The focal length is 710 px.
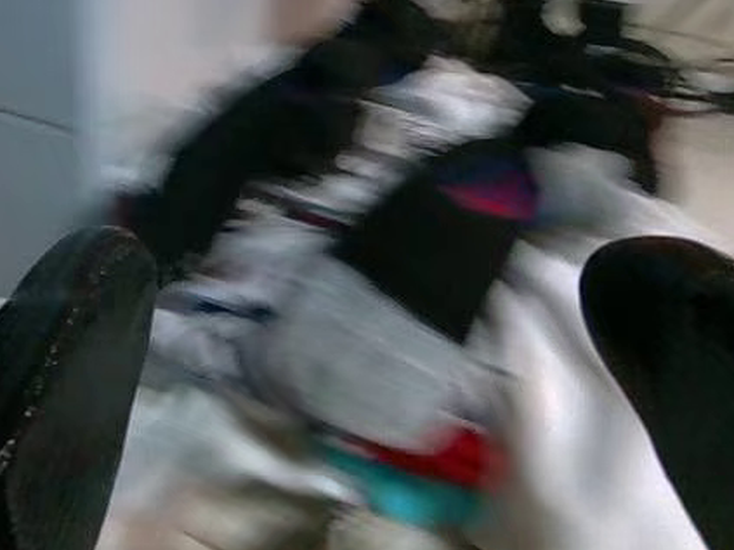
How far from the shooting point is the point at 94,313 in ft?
0.25

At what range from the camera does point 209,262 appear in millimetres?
262

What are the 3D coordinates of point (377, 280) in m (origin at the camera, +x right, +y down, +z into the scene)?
(0.003, 0.001, 0.219)

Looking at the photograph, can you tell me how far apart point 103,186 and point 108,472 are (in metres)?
0.34

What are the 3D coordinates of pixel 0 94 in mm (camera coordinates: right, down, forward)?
(-209, -102, 380)

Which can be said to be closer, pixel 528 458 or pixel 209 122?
pixel 528 458

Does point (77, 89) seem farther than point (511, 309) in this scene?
Yes

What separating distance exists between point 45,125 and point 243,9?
0.17 meters

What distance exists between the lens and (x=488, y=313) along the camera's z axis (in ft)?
0.72

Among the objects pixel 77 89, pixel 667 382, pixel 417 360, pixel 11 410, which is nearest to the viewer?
pixel 11 410

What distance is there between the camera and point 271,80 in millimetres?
279

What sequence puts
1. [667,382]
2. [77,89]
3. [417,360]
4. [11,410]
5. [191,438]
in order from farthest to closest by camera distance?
[77,89] → [191,438] → [417,360] → [667,382] → [11,410]

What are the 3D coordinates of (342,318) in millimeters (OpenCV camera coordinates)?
(-8, 13, 217)

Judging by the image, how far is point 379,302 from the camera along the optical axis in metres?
0.21

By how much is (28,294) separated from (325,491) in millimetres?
192

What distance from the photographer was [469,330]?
0.698ft

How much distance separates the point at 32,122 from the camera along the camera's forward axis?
380mm

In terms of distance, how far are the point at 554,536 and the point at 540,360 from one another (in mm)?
49

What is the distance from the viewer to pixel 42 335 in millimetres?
67

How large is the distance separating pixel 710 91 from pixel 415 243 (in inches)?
30.74

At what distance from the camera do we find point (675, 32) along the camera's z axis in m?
0.88

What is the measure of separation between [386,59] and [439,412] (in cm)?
15.8

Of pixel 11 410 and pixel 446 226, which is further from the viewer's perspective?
pixel 446 226
